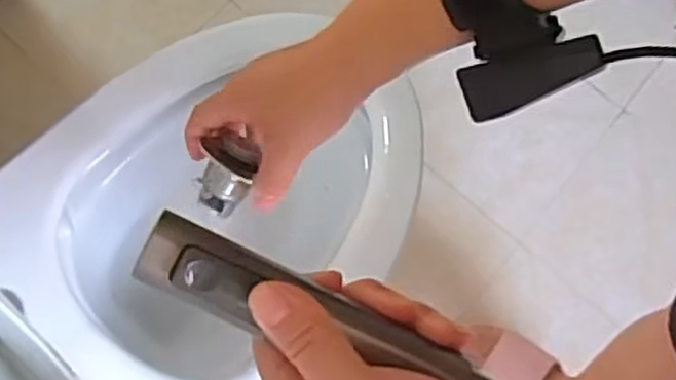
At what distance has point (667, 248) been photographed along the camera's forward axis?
4.022ft

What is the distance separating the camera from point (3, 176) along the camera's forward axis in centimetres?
75.2

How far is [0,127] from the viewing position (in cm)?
116.4

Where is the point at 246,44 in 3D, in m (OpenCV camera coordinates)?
(-0.102, -0.161, 0.833)

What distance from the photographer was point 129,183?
84.9cm

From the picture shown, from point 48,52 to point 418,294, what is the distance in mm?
698

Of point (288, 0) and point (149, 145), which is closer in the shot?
point (149, 145)

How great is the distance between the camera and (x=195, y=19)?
4.124 ft

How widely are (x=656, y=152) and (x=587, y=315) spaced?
305 mm

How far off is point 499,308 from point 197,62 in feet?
2.057

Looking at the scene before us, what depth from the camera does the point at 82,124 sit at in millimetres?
787

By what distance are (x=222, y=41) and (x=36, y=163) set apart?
23.3 cm

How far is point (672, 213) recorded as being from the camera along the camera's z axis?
4.102ft

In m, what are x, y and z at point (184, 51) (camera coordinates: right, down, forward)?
(-0.167, -0.150, 0.815)

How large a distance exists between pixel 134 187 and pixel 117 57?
1.488ft

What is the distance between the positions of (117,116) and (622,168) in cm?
83.4

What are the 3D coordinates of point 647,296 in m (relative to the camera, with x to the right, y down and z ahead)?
(0.441, 0.145, 1.183)

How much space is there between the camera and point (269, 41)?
2.766 feet

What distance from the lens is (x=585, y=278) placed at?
1197 millimetres
